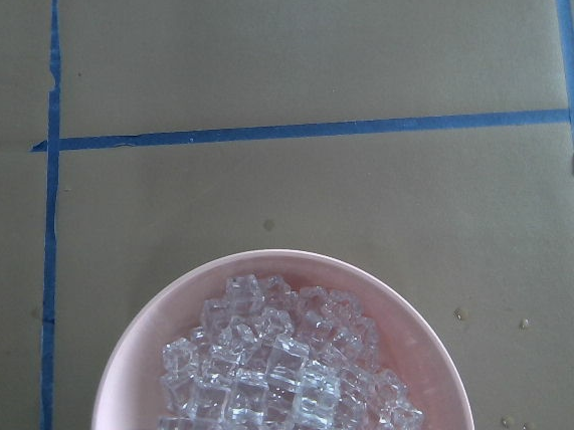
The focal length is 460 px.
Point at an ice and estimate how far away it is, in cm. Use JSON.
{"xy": [248, 397], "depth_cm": 30.0}
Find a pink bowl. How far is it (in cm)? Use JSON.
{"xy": [130, 404], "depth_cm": 28.5}
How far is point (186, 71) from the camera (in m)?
0.38
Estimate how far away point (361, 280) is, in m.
0.26
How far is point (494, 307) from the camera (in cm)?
33.7
